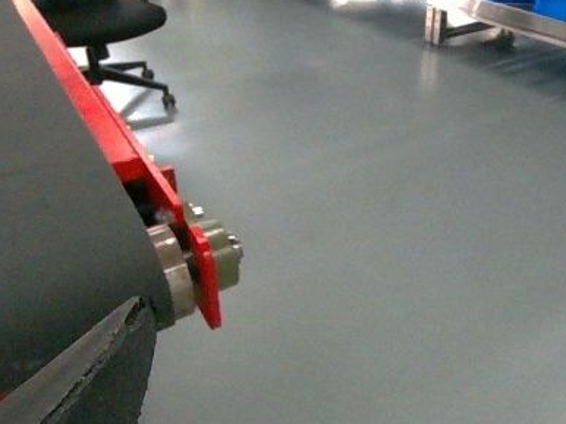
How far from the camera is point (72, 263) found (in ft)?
1.573

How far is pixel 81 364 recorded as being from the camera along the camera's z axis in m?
0.084

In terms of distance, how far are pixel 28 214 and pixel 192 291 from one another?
6.23 inches

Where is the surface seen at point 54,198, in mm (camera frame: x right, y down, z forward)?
(-203, -13, 551)

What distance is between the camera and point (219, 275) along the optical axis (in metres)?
0.502

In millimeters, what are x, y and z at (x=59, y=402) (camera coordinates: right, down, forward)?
(-27, 23, 77)

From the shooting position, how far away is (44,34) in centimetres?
96.3

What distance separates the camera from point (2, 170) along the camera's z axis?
598 mm

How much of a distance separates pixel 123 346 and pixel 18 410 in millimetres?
17

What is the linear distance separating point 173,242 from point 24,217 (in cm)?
13.3

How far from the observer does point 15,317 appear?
0.448m

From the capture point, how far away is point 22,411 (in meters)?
0.076

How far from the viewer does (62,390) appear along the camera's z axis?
0.079 meters

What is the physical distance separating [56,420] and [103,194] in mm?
498

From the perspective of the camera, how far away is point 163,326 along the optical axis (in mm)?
503

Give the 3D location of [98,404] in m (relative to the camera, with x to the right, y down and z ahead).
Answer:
(-0.025, 0.026, 0.084)
